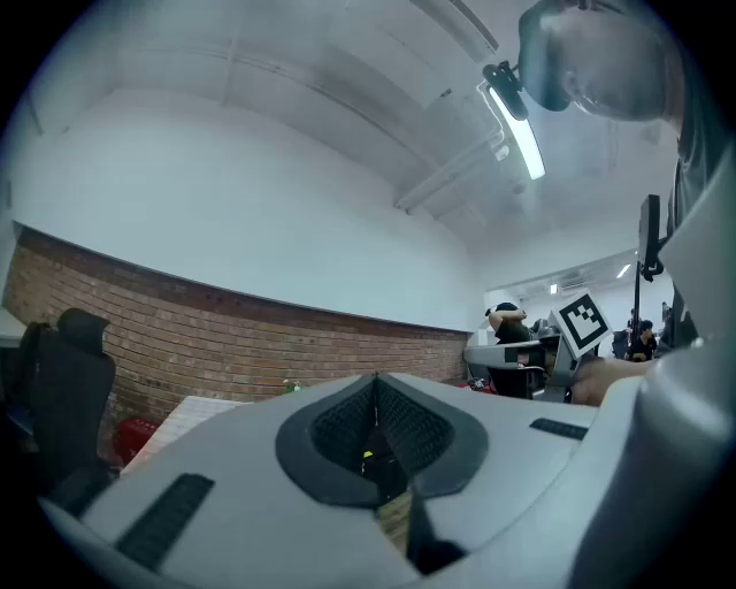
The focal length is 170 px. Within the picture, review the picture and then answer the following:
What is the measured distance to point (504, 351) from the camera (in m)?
0.181

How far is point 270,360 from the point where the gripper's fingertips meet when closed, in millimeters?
1186

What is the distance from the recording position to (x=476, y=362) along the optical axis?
20.6 centimetres

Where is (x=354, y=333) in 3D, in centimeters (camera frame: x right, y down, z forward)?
(-13.4, 34.8, 144.7)

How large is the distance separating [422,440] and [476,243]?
3.801 metres

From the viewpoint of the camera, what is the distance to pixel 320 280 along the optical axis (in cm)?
120.1

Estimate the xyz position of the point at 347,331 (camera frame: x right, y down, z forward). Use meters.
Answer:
(-0.188, 0.330, 1.408)

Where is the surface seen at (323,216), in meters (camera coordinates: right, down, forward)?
(-0.380, -0.610, 1.320)

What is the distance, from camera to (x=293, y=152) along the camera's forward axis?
1246 millimetres

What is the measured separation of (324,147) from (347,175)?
0.405 m

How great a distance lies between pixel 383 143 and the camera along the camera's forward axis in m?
1.549

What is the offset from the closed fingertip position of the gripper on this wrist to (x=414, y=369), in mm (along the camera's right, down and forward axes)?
(475, 805, 1685)

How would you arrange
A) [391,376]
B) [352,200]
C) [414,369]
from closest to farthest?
[391,376] → [352,200] → [414,369]

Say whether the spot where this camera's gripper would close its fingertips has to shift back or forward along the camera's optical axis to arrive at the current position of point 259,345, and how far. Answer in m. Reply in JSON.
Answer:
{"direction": "forward", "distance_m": 0.880}

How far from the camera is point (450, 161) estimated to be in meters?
1.330

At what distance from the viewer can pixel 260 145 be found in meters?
1.055

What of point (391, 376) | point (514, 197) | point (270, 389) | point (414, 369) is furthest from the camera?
point (514, 197)

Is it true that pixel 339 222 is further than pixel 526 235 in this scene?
No

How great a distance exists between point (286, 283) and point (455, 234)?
10.154 feet

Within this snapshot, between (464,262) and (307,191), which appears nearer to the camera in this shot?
(307,191)

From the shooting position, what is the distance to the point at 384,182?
1961mm

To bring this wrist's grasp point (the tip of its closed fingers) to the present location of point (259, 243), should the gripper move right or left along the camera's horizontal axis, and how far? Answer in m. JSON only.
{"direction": "left", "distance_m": 0.716}

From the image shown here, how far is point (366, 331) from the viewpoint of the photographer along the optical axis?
1.521 meters

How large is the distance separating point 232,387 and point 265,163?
5.303 ft

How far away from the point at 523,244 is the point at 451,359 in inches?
93.16

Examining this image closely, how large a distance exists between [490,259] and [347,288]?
2905mm

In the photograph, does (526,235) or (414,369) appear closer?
(414,369)
